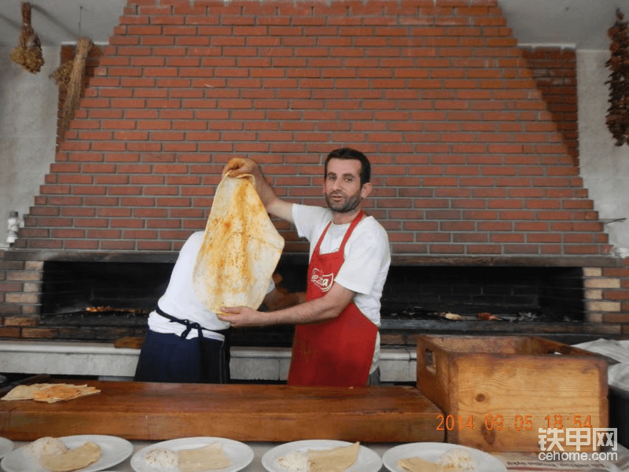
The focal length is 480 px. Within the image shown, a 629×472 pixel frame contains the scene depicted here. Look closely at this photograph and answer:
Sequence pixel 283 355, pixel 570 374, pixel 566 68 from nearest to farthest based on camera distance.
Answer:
pixel 570 374, pixel 283 355, pixel 566 68

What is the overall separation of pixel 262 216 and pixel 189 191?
135 centimetres

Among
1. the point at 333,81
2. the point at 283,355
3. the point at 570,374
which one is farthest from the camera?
the point at 333,81

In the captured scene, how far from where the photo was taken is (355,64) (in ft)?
10.4

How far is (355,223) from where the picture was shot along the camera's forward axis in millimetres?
1998

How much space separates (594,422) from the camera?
1074 millimetres

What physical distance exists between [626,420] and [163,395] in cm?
114

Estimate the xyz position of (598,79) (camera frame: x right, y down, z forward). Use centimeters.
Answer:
(234, -129, 395)

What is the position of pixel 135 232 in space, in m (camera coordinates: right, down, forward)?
(-1.15, -0.02, 3.09)

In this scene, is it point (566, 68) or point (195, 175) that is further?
point (566, 68)

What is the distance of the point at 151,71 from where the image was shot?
10.4 feet

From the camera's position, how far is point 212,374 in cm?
207

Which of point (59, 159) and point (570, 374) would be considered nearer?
point (570, 374)

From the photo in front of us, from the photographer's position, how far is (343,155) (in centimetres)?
198

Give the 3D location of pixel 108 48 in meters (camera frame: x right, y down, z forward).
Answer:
(-1.38, -1.25, 3.20)

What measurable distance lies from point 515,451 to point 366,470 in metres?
0.38

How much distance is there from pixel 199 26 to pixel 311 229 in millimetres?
1860

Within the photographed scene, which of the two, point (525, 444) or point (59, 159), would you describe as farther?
point (59, 159)

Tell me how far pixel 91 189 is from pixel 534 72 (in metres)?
3.48

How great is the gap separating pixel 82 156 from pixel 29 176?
1.37m

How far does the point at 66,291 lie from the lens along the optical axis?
3.29 meters

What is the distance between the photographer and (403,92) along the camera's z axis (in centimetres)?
316

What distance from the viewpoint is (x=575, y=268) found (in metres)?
3.04
